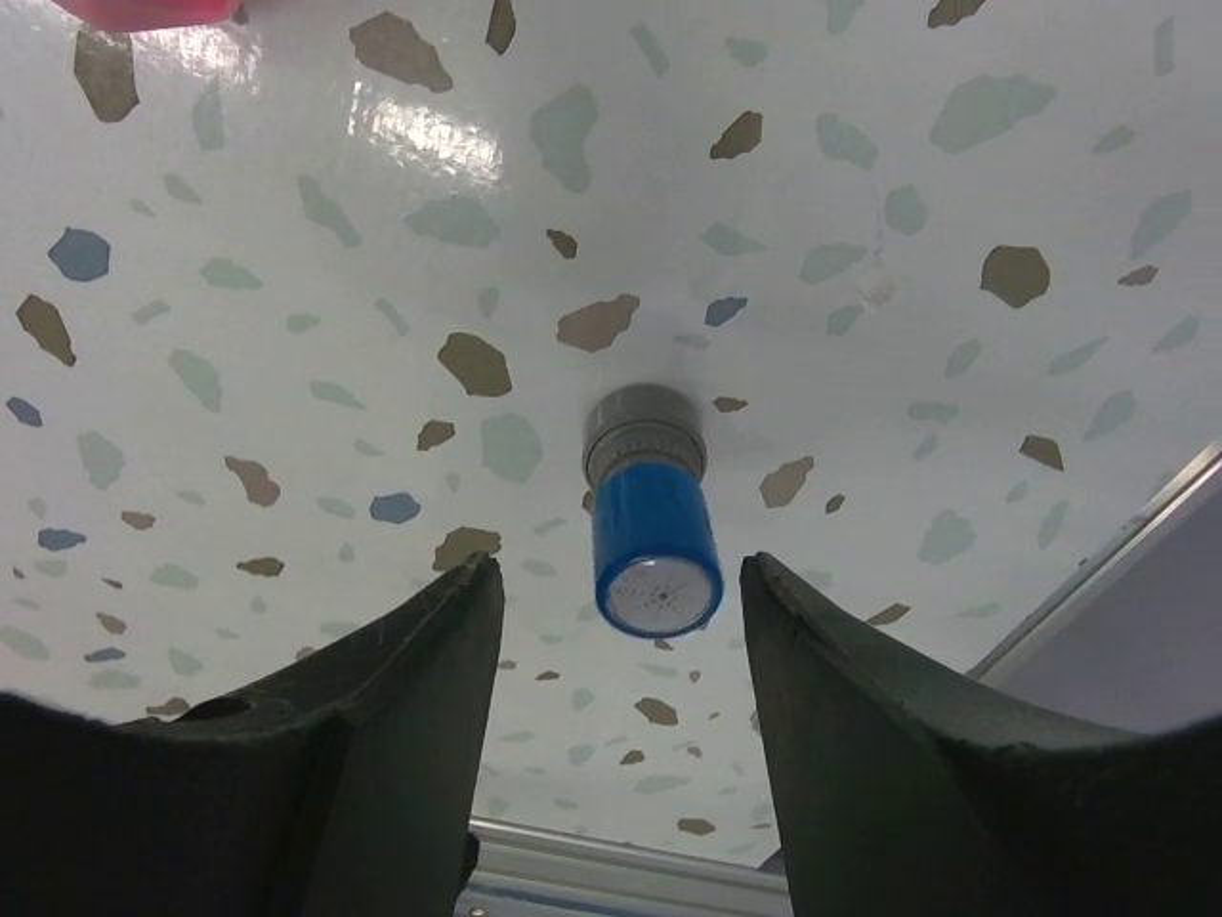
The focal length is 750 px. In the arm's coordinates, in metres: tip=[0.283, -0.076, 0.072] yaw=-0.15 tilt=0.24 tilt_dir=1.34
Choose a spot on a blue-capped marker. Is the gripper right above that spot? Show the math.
Blue-capped marker: at (655, 553)
Going straight down, the gripper lands at: (618, 500)
Offset right in the image ≈ 0.008 m
Offset up in the image ≈ -0.003 m
Image right, in the arm's axes = (cos(yaw), sin(yaw)) = (cos(-0.15), sin(-0.15)) = (0.989, -0.149)
Image up, in the arm's axes = (-sin(yaw), cos(yaw)) = (0.149, 0.989)
Move = offset right × image right + offset up × image up = 0.008 × (0.989, -0.149) + (-0.003) × (0.149, 0.989) = (0.007, -0.004) m
Goal = tip + move = (0.283, -0.076) + (0.007, -0.004) = (0.290, -0.080) m
Distance to move = √(0.007² + (-0.004)²) = 0.008 m
Lined up (within 0.02 m)? 0.008 < 0.02, so yes
